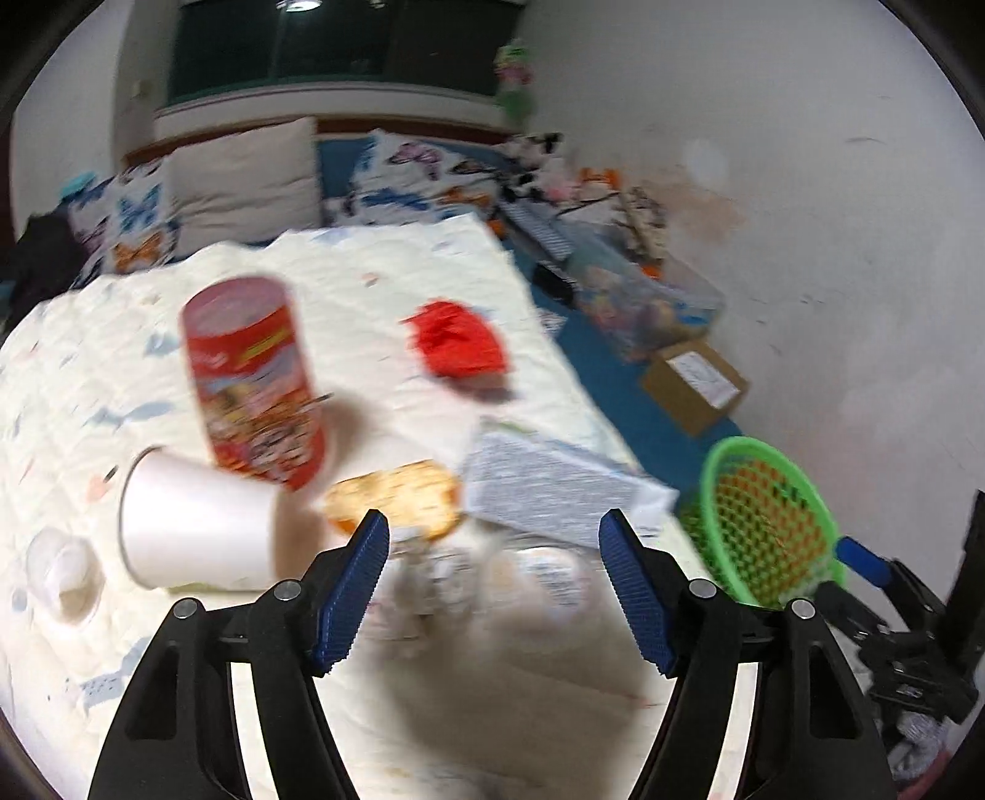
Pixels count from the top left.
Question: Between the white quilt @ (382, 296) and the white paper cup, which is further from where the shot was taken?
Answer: white quilt

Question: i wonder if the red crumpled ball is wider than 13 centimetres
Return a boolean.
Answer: false

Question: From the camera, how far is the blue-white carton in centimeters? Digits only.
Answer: 17.2

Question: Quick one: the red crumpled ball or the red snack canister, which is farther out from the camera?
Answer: red crumpled ball

